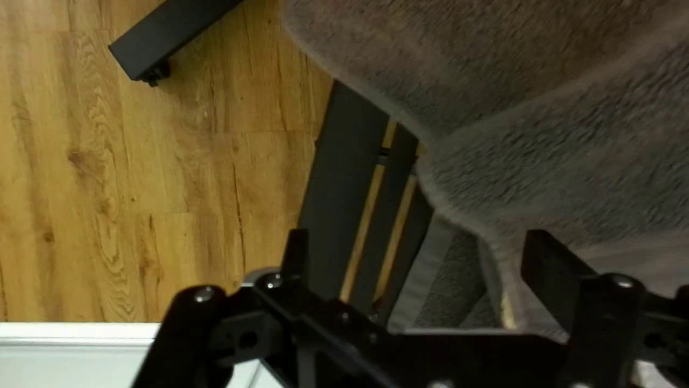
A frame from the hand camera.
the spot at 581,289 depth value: 12 centimeters.
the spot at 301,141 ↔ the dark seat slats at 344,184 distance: 47 centimeters.
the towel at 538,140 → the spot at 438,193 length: 5 centimeters.
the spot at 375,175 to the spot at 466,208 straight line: 10 centimeters.
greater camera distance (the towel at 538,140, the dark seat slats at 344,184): The dark seat slats.
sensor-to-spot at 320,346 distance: 9 centimeters.
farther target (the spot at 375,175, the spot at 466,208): The spot at 375,175.
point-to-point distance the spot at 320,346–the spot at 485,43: 18 centimeters.
